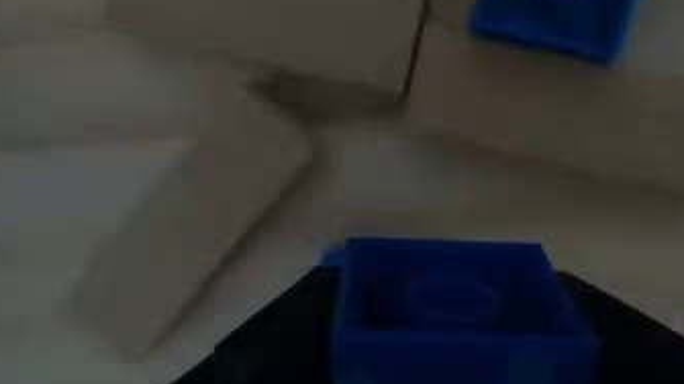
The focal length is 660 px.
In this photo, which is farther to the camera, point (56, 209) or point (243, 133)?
point (56, 209)

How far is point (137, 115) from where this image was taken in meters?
0.180

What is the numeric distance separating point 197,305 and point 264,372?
0.119 meters

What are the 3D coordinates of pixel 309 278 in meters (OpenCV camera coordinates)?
(-0.005, 0.013, 0.102)

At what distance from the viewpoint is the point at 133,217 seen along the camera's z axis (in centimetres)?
16.9

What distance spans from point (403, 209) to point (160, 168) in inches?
2.60

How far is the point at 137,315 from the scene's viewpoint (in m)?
0.171

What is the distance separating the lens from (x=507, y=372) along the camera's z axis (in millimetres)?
75

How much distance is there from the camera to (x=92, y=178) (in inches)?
7.28

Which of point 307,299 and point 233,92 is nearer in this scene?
point 307,299

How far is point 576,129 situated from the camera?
148 mm

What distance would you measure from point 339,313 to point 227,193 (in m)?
0.086

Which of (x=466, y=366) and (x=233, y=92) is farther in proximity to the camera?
(x=233, y=92)

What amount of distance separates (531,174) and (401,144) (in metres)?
0.034

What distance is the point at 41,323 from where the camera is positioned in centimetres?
19.4

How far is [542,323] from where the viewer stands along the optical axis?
0.089 meters

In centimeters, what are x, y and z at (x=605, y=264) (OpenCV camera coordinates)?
(6.6, 1.8, 16.2)

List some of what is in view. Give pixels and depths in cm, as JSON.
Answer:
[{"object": "small blue brick", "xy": [456, 352], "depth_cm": 7.4}]
